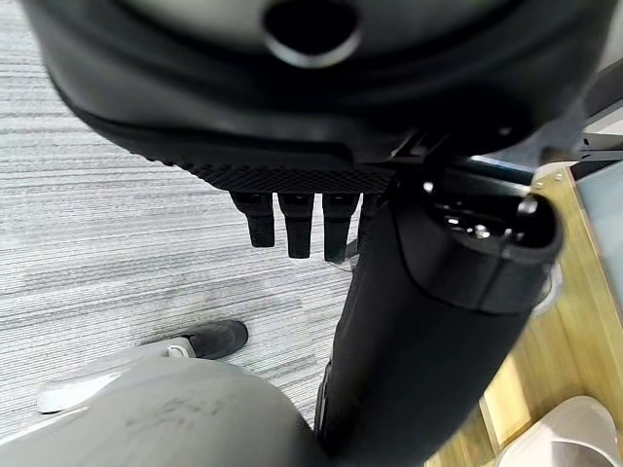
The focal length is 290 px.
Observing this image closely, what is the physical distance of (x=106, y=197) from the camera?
19.65 inches

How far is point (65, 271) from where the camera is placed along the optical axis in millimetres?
467

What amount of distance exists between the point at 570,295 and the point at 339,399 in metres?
0.528

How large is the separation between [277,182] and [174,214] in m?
0.524

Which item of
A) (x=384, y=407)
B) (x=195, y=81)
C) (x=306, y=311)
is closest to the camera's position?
(x=195, y=81)

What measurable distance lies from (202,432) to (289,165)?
0.286 feet

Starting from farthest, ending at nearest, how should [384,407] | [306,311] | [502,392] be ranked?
[306,311]
[502,392]
[384,407]

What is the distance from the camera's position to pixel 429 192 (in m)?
0.056

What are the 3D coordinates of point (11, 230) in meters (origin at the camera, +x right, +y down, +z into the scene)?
(-0.489, -0.024, 0.448)

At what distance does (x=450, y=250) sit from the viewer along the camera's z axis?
4.8 cm

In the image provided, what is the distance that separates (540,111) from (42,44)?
8.2cm

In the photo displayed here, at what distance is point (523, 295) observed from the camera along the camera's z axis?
5.0 cm

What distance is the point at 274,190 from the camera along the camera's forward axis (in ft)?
0.281

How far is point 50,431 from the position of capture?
0.368 ft

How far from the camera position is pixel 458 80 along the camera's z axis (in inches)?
1.79

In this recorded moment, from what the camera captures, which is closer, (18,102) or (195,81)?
(195,81)

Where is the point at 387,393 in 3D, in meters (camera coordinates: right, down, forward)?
(0.014, 0.033, 0.065)

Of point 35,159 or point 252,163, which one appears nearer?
point 252,163

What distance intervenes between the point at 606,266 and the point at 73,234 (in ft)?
2.746

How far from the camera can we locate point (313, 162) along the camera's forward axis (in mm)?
60

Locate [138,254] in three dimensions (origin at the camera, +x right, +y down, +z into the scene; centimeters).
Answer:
(-32.1, 1.5, 50.4)

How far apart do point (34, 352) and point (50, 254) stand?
0.151 meters

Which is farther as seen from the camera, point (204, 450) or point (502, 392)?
point (502, 392)
